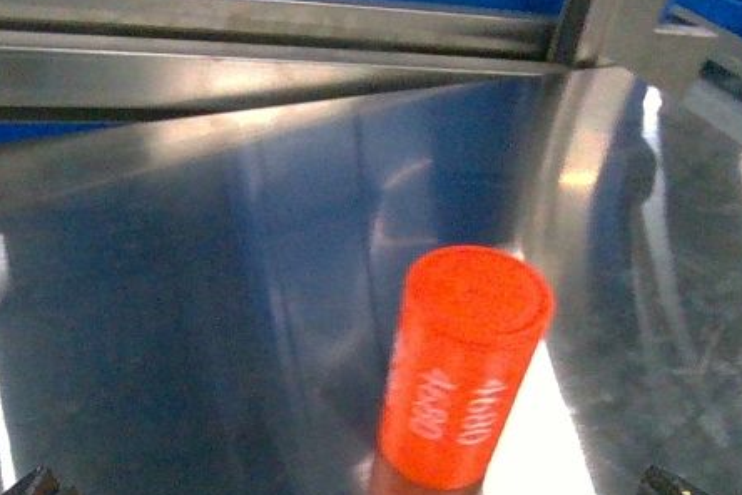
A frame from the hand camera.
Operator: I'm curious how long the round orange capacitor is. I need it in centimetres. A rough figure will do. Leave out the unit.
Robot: 9
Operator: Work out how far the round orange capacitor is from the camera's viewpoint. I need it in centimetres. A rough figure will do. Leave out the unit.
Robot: 21
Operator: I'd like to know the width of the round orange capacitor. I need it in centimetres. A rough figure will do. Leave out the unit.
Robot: 4
